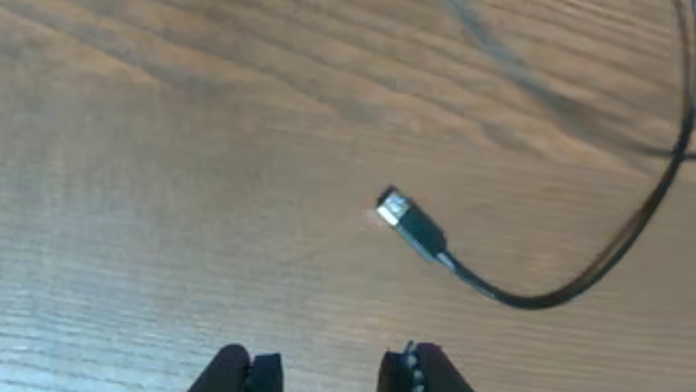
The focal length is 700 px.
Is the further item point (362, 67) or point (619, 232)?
point (619, 232)

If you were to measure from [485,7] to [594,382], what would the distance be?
21.4cm

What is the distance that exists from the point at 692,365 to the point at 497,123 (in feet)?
0.609

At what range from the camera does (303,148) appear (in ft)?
1.129

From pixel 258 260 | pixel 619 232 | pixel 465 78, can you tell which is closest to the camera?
pixel 258 260

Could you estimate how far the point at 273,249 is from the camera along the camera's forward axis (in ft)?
1.119

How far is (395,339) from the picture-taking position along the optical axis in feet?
1.182

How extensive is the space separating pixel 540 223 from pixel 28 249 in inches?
10.16

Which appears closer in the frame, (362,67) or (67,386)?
(67,386)

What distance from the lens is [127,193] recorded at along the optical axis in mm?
320

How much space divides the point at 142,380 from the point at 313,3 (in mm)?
198

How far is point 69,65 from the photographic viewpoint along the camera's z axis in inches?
12.24

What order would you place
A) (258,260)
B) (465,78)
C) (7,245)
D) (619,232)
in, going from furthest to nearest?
(619,232)
(465,78)
(258,260)
(7,245)

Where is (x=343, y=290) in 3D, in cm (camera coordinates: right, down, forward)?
(-0.2, 4.6, 35.2)

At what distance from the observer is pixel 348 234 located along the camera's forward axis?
352 mm

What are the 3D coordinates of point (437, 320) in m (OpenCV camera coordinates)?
(0.046, 0.063, 0.367)

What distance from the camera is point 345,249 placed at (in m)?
0.352

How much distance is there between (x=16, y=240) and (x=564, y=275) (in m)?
0.279

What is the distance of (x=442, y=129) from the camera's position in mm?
365

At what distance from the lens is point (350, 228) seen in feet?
1.154

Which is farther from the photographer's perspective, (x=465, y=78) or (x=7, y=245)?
(x=465, y=78)

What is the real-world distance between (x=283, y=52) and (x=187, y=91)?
51 mm

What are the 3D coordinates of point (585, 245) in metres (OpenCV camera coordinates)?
(0.132, 0.027, 0.392)
